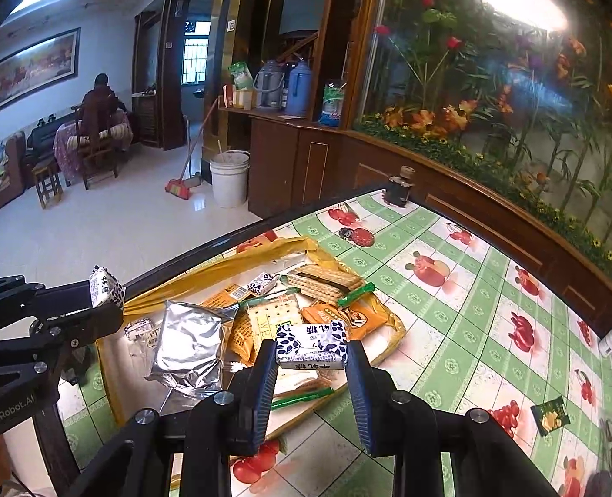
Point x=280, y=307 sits 23.8 centimeters from the camera.
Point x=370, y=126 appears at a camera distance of 132.4 centimeters.
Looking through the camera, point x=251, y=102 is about 165.1 centimeters away.
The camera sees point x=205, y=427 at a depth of 5.8 centimeters.
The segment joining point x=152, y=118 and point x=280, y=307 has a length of 403.4 centimeters.
